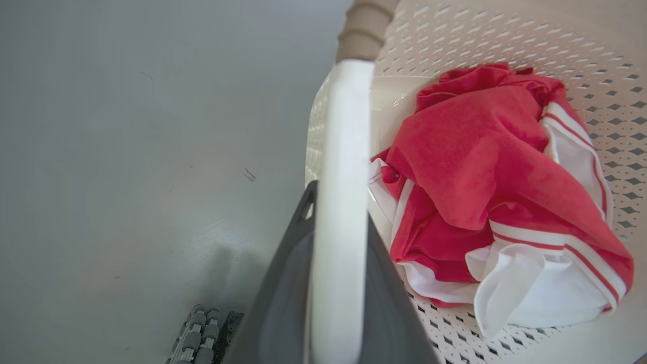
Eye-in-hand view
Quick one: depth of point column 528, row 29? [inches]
Approximately 6.5 in
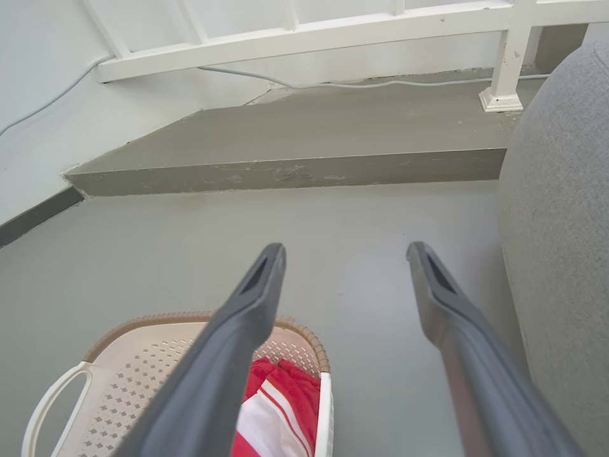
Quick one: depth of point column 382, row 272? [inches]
Approximately 19.5 in
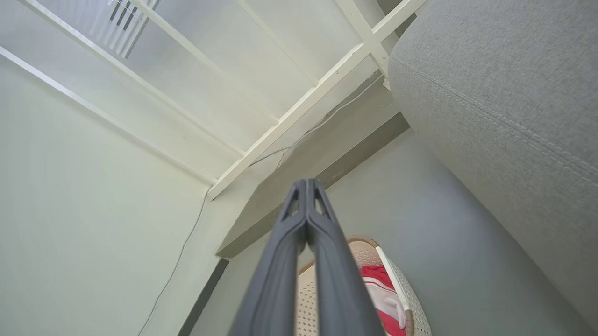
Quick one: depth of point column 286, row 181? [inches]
Approximately 37.0 in
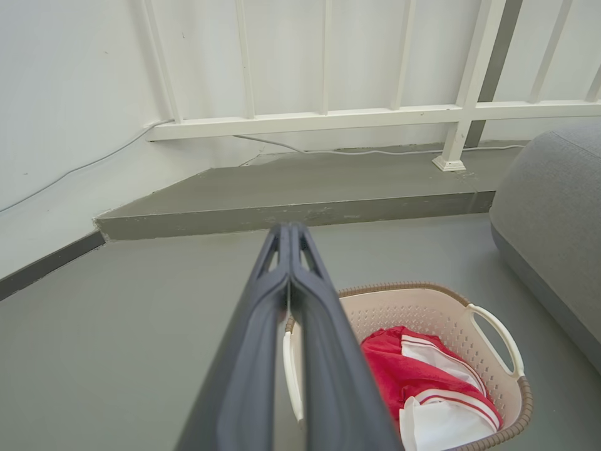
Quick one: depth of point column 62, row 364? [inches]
Approximately 20.8 in
